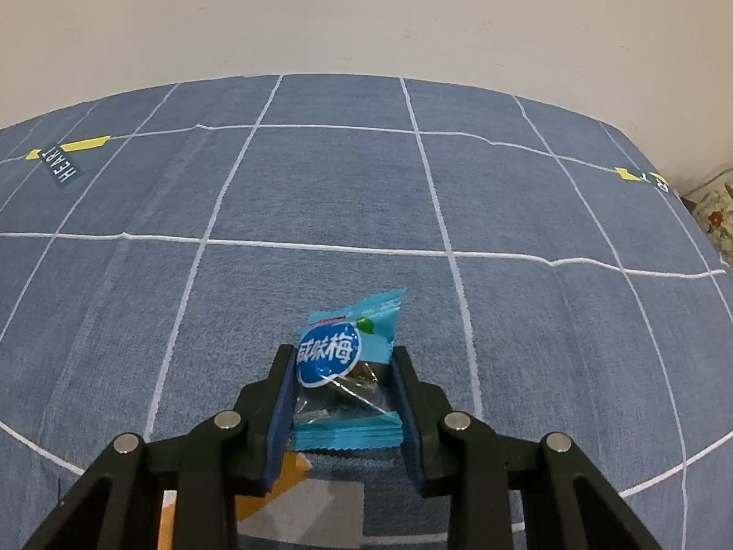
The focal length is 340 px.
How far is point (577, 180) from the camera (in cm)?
21.8
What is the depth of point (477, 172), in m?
0.21
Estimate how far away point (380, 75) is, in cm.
31.9
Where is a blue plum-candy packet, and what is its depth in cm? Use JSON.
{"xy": [345, 348], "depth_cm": 10.2}
